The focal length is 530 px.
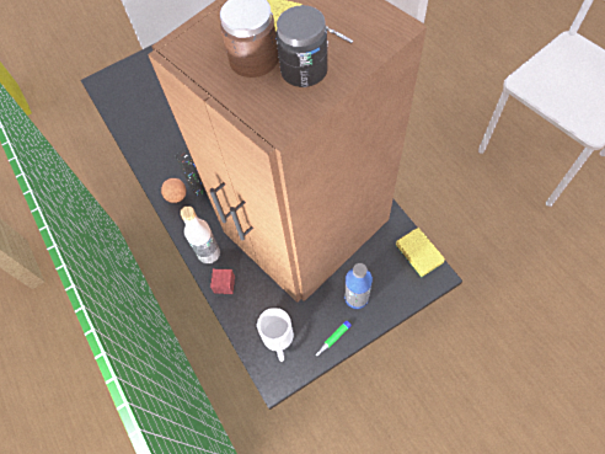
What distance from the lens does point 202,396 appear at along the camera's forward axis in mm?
1940

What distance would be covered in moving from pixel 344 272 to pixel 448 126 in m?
1.485

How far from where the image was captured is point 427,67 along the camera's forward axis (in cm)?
275.0

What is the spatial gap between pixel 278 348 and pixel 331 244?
26.4 centimetres

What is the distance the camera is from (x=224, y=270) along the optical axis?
132.8 cm

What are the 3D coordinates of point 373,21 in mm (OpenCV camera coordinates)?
(112, -325, 843)

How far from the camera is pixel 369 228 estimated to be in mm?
1336

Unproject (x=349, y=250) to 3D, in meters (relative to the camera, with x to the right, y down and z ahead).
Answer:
(0.118, 0.059, 1.335)

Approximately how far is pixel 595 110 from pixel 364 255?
1.244 meters

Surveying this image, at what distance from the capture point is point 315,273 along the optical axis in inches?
49.14

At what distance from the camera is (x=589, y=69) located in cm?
210.5

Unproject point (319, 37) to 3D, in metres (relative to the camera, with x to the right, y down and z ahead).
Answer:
(0.022, -0.255, 0.716)

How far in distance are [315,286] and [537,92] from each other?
1.329 metres

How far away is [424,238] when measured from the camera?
1360mm

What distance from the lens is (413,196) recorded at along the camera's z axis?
242.1 cm

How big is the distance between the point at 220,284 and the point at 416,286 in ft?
1.594

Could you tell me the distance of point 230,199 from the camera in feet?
3.631
